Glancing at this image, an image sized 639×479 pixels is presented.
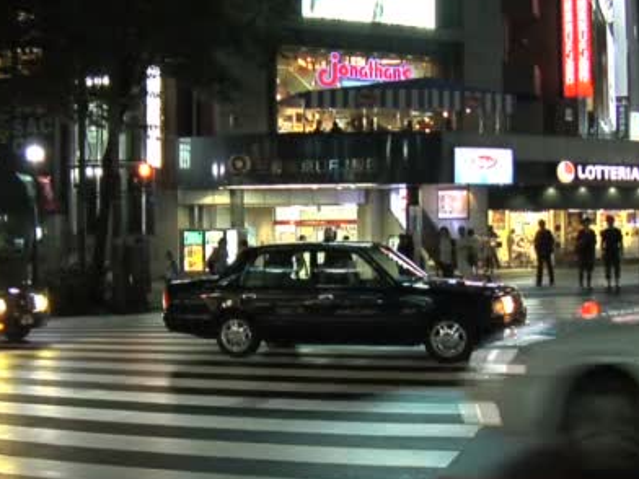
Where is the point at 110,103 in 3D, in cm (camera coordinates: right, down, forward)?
(-474, -308, 2414)

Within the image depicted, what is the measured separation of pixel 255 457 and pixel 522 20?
1610 inches

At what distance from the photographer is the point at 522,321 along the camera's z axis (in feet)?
44.6

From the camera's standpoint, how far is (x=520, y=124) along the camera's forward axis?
45557mm

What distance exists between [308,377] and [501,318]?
8.27 feet

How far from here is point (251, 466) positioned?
26.1 feet

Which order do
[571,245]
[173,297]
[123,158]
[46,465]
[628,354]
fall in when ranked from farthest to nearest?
[571,245] > [123,158] > [173,297] > [46,465] > [628,354]

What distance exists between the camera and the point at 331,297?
45.0 ft

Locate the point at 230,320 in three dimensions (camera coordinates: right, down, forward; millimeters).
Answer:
(-1195, 1085, 14420)

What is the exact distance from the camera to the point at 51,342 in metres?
17.6

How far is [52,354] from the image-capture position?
15803mm

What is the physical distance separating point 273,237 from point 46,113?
52.8ft

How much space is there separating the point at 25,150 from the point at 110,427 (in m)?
25.9

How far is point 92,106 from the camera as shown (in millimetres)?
27894

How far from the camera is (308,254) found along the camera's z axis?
14.1m

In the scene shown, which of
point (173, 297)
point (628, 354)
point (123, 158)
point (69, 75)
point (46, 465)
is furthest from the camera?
point (123, 158)

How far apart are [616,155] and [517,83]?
5.86 m

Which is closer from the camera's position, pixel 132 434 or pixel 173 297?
pixel 132 434

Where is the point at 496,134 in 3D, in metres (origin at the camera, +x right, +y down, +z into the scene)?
(6.24, -3.71, 38.02)

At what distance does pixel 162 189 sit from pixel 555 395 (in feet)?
102

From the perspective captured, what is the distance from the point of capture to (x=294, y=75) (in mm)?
40510

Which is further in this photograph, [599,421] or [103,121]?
[103,121]

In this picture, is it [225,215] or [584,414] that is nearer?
[584,414]
